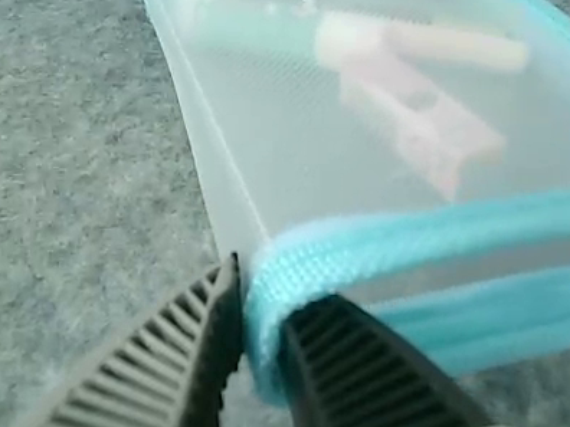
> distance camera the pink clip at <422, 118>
Estimated at 19.4 cm.
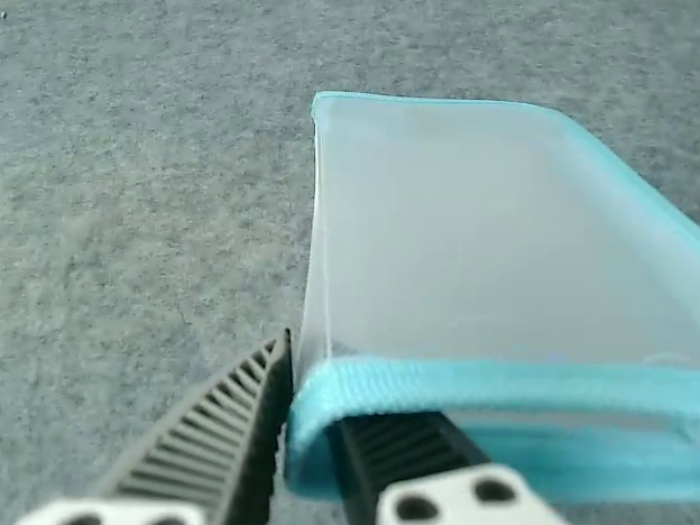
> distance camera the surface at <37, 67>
Estimated at 30.7 cm.
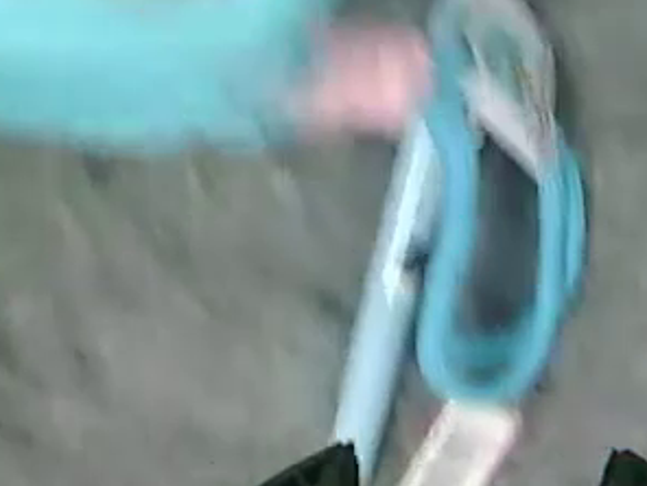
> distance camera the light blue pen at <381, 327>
Estimated at 22.1 cm.
